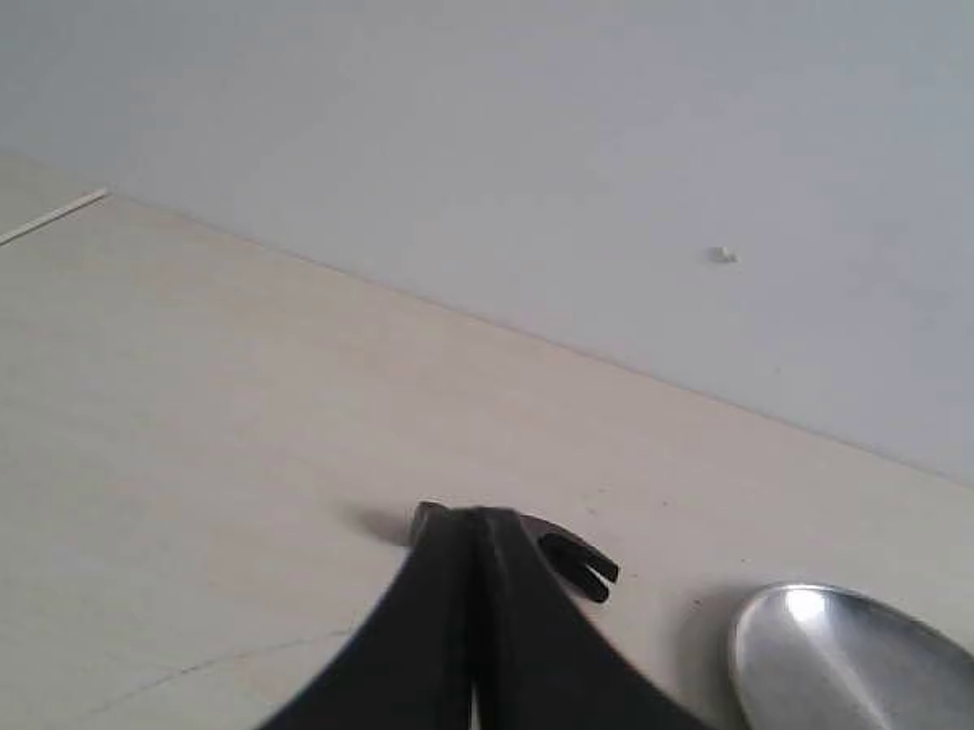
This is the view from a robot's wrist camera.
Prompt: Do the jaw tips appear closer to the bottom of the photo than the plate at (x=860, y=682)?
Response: no

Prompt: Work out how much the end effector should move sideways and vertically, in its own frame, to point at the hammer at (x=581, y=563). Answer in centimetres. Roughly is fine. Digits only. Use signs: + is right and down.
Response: [6, 19]

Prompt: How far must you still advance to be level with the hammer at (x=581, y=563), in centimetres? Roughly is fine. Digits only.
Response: 27

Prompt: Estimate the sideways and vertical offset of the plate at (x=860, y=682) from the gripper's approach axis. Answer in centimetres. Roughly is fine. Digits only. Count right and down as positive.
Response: [21, 24]

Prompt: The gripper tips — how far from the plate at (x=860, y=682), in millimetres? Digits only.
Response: 392

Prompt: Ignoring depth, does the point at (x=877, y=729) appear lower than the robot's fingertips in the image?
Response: yes

